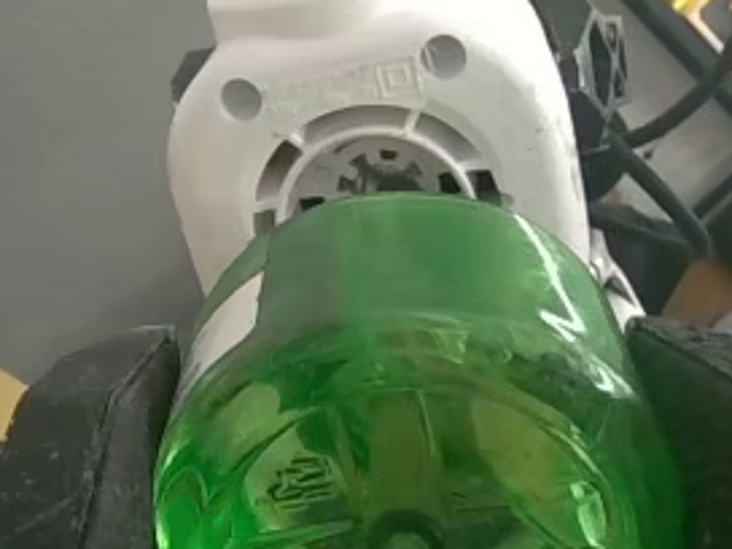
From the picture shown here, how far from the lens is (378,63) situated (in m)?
0.133

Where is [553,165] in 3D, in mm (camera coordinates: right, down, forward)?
(24, -14, 139)

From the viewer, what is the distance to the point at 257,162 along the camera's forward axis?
139mm

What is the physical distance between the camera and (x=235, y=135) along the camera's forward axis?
0.454 ft

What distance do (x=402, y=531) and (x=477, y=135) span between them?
0.210 feet

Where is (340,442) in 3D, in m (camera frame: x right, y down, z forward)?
(-0.002, 0.013, 0.084)

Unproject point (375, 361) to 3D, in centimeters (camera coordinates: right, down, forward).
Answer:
(0.1, 0.7, 8.2)

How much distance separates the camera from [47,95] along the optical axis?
70.2 cm

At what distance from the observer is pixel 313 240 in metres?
0.100

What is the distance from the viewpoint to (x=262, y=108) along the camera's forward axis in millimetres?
137

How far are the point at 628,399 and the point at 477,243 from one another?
0.021 meters

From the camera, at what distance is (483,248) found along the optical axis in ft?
0.316

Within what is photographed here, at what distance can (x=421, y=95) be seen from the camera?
0.437 feet

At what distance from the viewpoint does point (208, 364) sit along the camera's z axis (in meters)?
0.087

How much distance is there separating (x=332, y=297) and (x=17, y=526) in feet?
0.104
